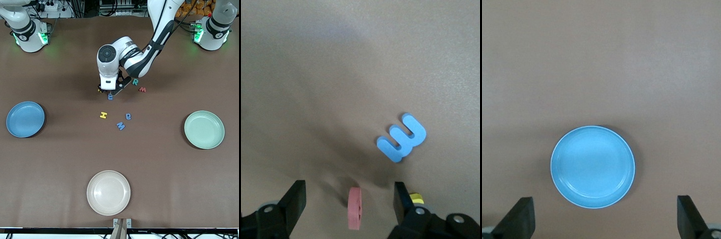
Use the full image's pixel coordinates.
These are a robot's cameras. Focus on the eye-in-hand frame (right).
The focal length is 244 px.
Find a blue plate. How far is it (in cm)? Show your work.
Location: (593, 167)
Edges: (550, 167), (635, 167)
Apparent span = 635 - 550 = 85 px
True span: about 19.8 cm
Depth = focal length * true span / apparent span = 244 * 19.8 / 85 = 56.8 cm
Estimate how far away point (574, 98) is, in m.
0.580
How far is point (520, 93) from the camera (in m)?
0.586
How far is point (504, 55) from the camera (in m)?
0.582
